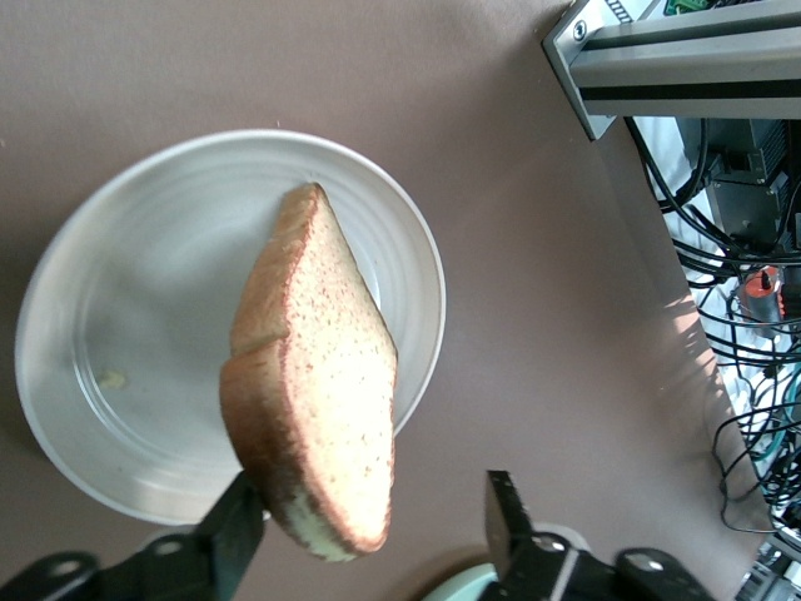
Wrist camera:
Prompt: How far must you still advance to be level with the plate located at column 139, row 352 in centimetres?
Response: Approx. 6.3 cm.

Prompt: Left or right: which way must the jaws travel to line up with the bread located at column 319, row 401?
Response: From what I can see, left.

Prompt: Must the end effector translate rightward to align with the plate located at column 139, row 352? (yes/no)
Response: no

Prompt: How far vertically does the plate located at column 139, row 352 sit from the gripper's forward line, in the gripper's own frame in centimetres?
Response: Offset is 3.5 cm up.

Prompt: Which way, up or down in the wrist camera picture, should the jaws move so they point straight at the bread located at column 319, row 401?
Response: Go up.

